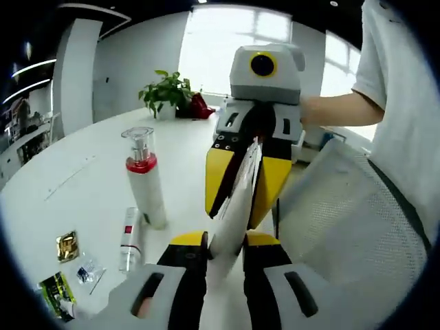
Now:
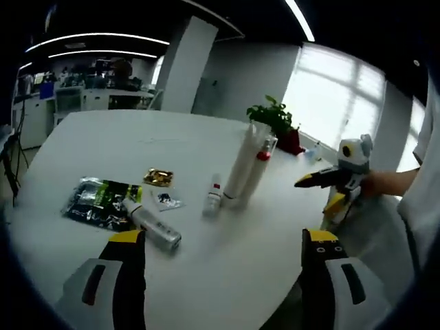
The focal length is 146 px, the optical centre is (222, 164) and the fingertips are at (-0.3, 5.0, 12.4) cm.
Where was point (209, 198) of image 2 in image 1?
[123, 254]
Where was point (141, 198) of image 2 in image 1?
[69, 287]
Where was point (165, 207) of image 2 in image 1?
[91, 287]
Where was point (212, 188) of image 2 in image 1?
[123, 234]
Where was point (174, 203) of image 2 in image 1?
[93, 276]
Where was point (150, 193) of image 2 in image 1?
[72, 274]
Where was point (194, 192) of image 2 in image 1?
[108, 244]
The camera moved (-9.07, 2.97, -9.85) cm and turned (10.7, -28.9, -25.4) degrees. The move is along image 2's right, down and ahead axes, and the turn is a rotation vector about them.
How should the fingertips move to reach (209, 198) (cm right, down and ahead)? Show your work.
In image 1: (123, 254)
Lens distortion: too large to triangulate
Depth ≈ 28.3 cm
Right of the camera = (x - centre x) × depth / focal length = (209 - 222) × 28.3 / 146 = -2.5 cm
Down from the camera = (y - centre y) × depth / focal length = (198 - 164) × 28.3 / 146 = 6.6 cm
From the fingertips = (right, down, depth) - fingertips = (-2.5, 6.6, 28.3) - (-0.3, 5.0, 12.4) = (-2.2, 1.6, 15.9) cm
Between the fingers? no
